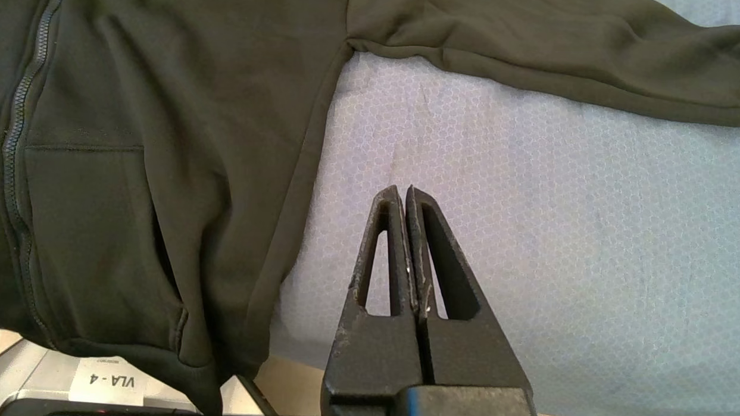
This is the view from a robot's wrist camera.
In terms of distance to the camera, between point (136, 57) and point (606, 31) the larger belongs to point (606, 31).
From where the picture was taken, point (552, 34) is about 33.8 cm away.
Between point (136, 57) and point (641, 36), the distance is 44.1 cm.
